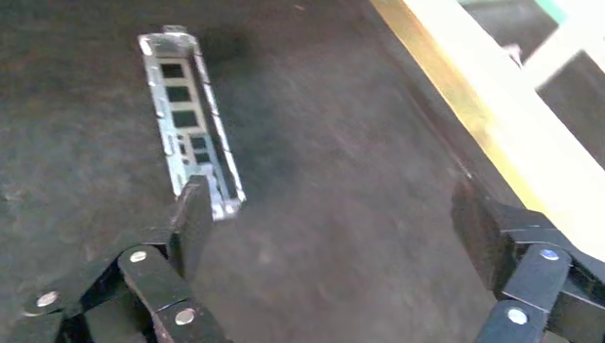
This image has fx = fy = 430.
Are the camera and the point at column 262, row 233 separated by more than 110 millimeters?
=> Yes
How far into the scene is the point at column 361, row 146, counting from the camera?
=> Approx. 299 millimeters
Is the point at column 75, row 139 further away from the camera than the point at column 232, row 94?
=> No
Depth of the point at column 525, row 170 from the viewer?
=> Approx. 341 millimeters
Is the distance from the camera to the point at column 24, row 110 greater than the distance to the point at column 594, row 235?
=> No
